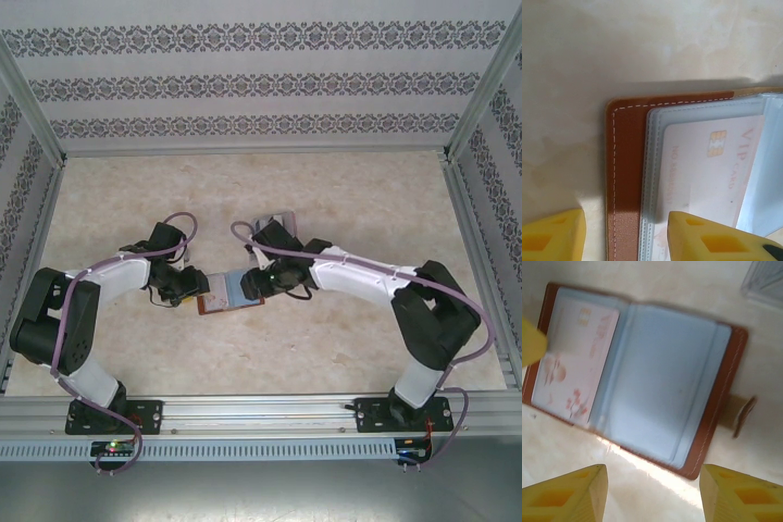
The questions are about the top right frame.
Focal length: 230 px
Along the approach direction, how far is the pale pink credit card @ <702, 171> past the fingertips? Answer in m. -> 0.013 metres.
Would you say the pale pink credit card @ <702, 171> is left or right of the gripper? -> Right.
in gripper frame, up/down to the pale pink credit card @ <702, 171>? Answer in m. -> 0.016 metres up.
